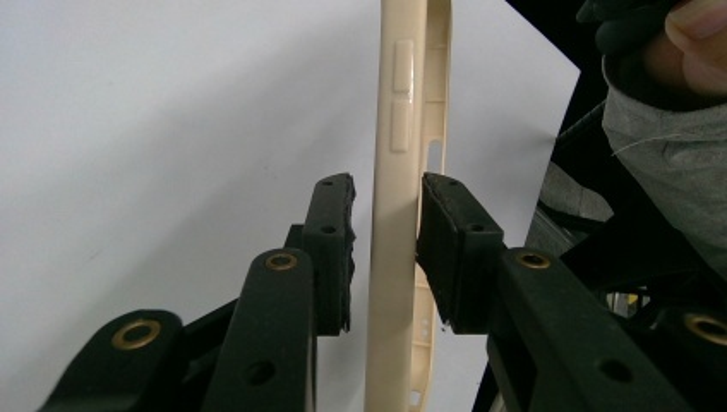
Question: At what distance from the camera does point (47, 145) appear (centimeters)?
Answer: I'd say 16.5 centimeters.

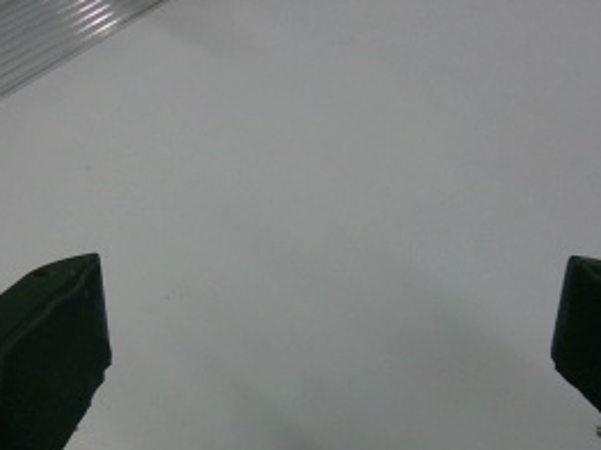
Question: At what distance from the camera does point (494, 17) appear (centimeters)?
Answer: I'd say 29.7 centimeters.

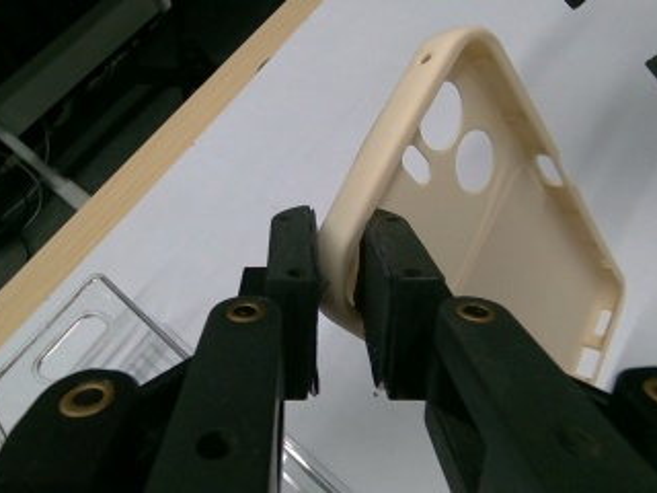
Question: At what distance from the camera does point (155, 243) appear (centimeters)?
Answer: I'd say 38.7 centimeters.

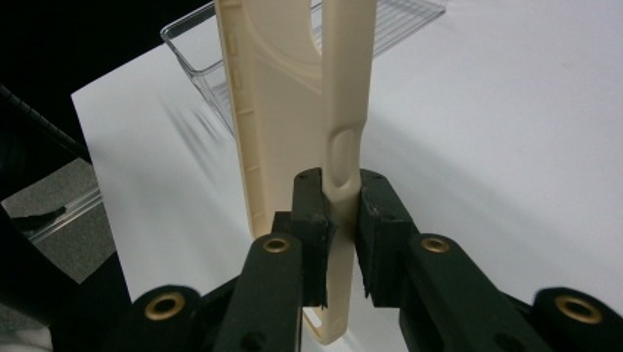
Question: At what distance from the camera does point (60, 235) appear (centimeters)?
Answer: I'd say 108.3 centimeters.

